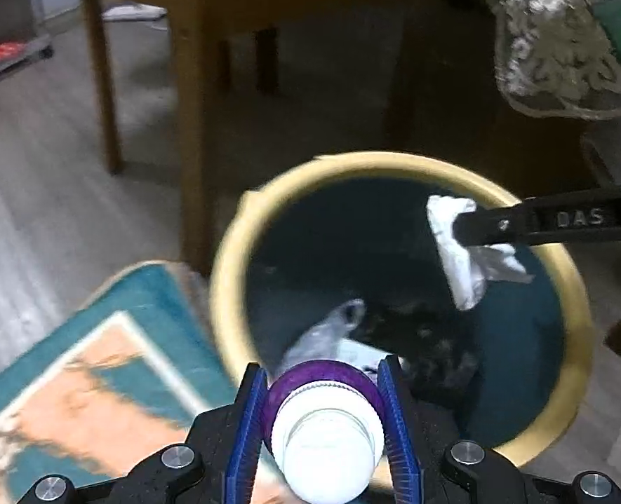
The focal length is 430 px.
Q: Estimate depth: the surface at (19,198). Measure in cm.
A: Approx. 66.5 centimeters
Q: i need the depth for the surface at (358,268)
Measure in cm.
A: Approx. 42.3 centimeters
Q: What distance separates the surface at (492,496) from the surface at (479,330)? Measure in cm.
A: Approx. 35.1 centimeters
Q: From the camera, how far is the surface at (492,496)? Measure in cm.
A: Approx. 6.3 centimeters
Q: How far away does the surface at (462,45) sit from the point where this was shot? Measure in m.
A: Approx. 1.123 meters
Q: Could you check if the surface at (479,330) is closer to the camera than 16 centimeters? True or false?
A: False
